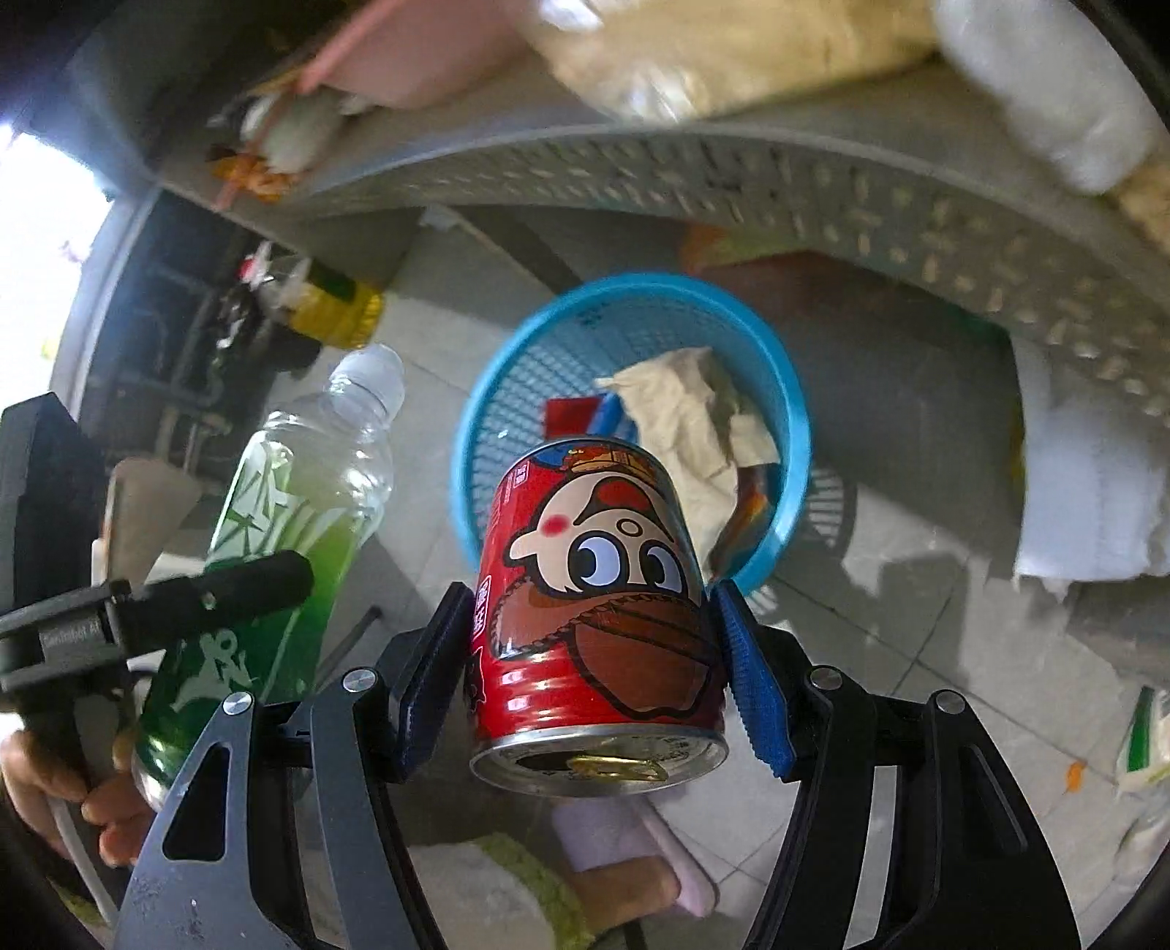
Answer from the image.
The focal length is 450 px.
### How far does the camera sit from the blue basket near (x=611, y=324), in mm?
Roughly 327 mm from the viewpoint.

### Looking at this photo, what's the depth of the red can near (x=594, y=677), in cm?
Roughly 7.7 cm.

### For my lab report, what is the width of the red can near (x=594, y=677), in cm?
I'd put it at 5.1 cm.

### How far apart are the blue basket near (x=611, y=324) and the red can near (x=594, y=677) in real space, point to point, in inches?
About 11.6 in apart.

